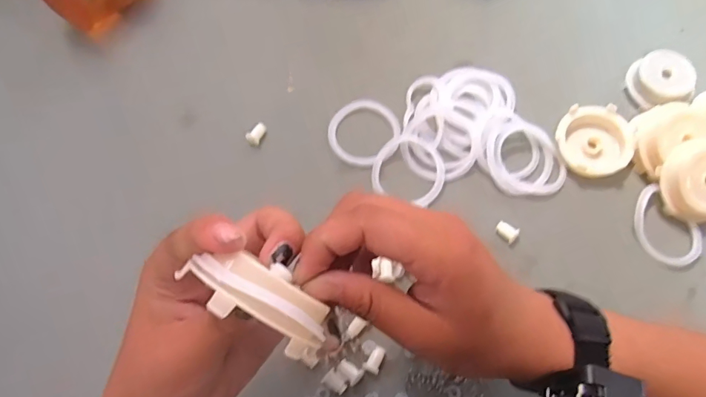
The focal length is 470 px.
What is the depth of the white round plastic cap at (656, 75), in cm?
39.2
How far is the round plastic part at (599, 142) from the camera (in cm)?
37.4
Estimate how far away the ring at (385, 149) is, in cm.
37.7
